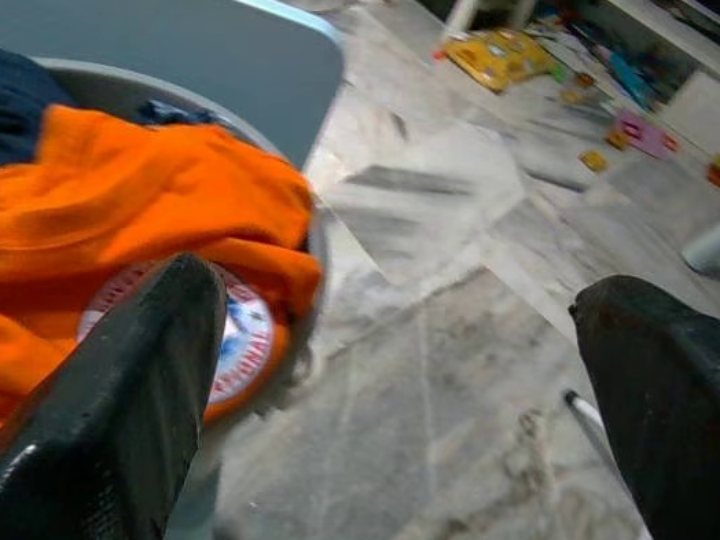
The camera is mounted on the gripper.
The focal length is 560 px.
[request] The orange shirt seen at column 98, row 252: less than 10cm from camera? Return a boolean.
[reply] false
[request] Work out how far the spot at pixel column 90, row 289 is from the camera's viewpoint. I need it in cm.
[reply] Estimated at 23.0cm.
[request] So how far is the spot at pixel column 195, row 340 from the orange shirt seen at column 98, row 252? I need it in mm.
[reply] Around 166mm, point to point.
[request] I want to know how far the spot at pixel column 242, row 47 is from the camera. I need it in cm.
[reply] It's about 44.7cm away.
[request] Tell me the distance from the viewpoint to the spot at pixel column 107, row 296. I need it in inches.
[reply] That's 9.2in.
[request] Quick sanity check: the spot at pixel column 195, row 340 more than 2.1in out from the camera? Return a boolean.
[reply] true
